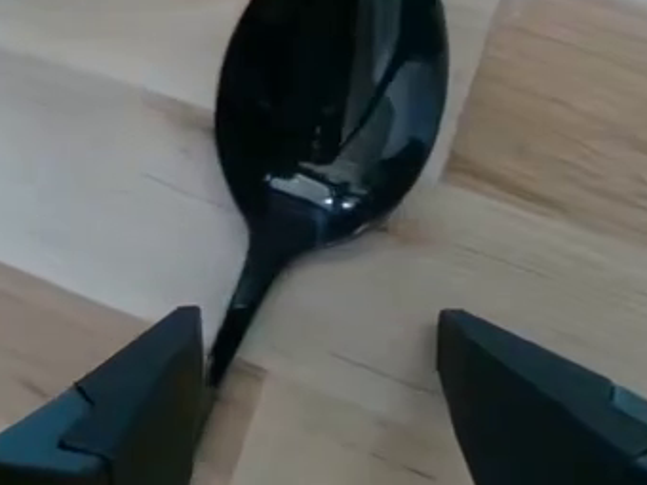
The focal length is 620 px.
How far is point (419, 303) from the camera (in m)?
0.109
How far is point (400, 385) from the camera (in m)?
0.111
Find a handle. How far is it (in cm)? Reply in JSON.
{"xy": [235, 312], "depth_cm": 11.6}
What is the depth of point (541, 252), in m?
0.104
